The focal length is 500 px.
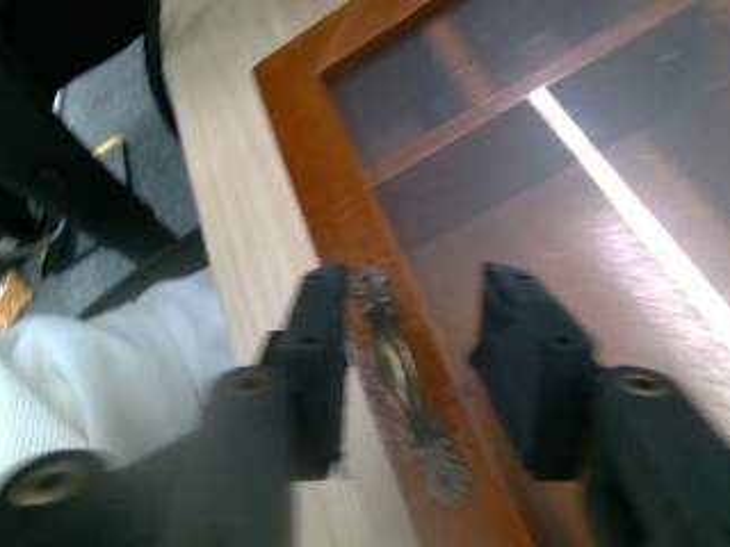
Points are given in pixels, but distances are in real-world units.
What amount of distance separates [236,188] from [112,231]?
0.893ft

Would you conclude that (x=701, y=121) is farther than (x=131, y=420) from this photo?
No

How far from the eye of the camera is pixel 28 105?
13.71 inches

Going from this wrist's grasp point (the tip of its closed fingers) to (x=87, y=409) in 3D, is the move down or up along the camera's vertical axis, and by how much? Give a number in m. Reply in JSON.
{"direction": "down", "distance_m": 0.067}

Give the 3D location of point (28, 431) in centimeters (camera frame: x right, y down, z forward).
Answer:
(-16.8, 7.9, 24.8)

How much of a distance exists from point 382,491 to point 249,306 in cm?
9.9

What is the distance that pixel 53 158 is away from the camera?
38.7 centimetres

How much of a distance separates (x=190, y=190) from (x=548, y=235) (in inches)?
51.32

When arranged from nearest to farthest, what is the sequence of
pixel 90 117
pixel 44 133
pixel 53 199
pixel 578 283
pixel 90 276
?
1. pixel 578 283
2. pixel 44 133
3. pixel 53 199
4. pixel 90 276
5. pixel 90 117

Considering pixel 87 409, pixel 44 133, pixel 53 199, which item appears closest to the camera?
pixel 87 409

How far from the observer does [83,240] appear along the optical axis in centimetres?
145.6

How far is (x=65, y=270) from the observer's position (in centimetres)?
145.6

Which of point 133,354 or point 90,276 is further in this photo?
point 90,276

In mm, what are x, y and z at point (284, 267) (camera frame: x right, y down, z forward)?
(-37, -3, 225)

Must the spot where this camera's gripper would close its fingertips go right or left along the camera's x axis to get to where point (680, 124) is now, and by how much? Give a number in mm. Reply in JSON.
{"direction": "right", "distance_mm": 97}

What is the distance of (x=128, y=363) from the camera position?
0.997 ft

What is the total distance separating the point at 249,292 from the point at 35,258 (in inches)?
63.05

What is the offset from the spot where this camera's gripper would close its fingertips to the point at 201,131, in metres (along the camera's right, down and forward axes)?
(-0.102, -0.087, 0.169)

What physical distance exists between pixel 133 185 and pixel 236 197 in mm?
1358

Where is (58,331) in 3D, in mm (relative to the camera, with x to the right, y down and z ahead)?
(-193, 37, 312)

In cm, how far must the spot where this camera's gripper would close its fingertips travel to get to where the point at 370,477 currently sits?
9.4

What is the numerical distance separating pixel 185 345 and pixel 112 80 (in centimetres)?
169.9

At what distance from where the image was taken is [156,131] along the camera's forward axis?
1.492 metres

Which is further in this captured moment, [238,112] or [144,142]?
[144,142]

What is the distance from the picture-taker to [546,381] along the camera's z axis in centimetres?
7.4

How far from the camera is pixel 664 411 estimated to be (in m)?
0.063

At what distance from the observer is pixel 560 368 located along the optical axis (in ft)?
0.240
